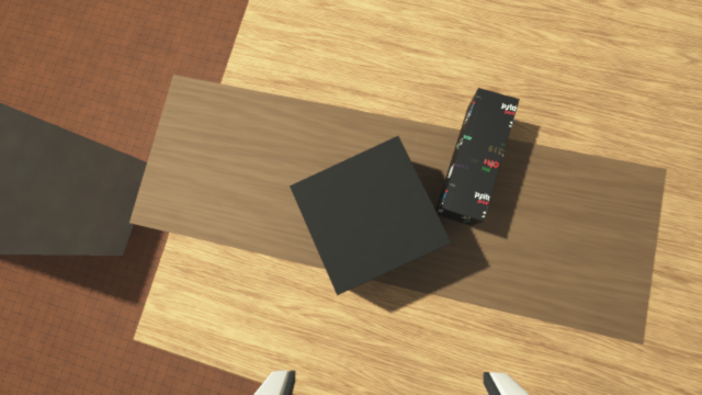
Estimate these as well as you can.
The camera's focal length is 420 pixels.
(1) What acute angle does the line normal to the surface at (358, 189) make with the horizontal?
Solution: 90 deg
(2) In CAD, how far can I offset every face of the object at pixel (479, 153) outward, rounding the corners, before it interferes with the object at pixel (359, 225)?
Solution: 0.4 in
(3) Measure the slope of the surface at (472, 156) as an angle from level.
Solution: 0 deg
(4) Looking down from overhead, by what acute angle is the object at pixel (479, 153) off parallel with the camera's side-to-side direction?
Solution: 71 deg
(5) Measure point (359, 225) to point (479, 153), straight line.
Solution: 6.5 in
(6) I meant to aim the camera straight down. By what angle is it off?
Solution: 10 deg
